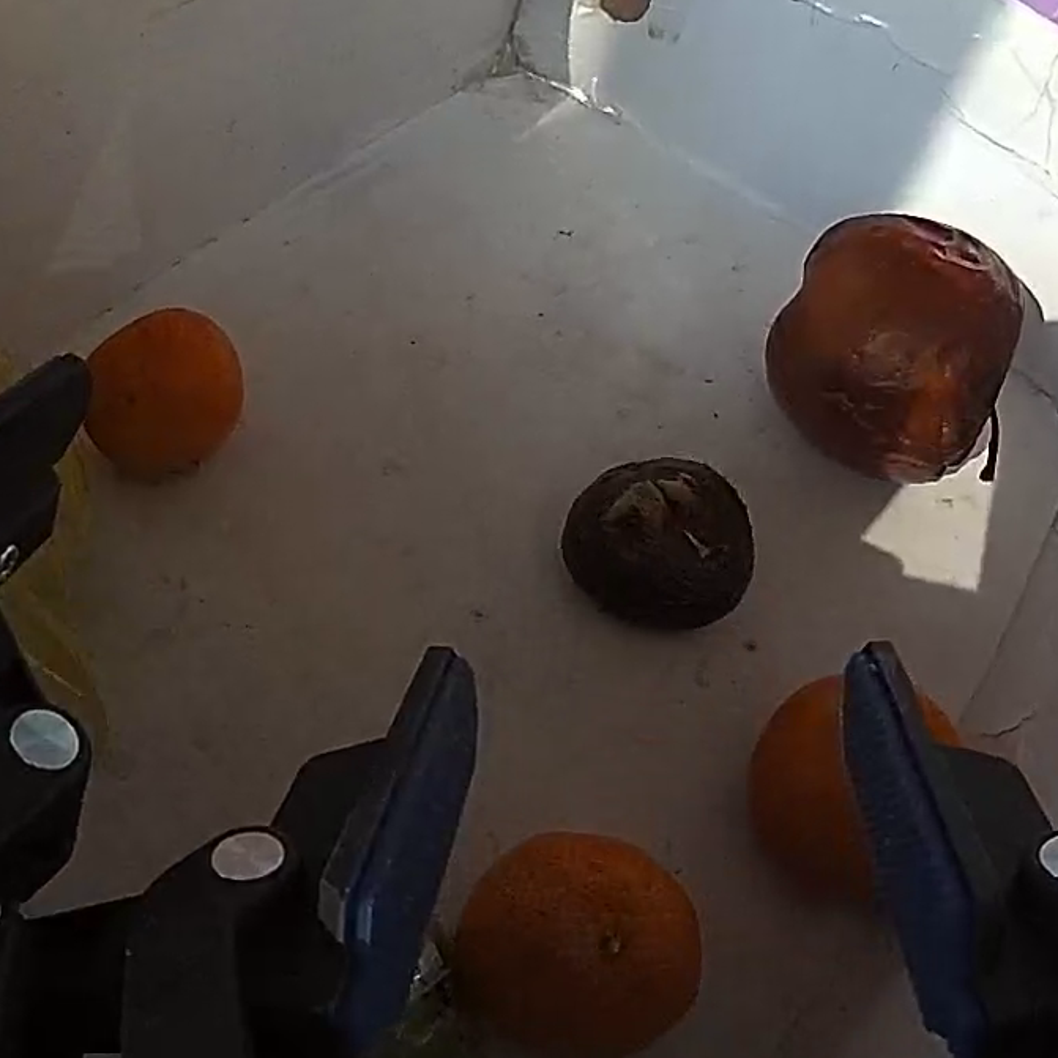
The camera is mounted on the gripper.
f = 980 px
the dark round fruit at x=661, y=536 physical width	4.1 centimeters
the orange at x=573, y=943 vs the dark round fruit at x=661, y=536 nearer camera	The orange
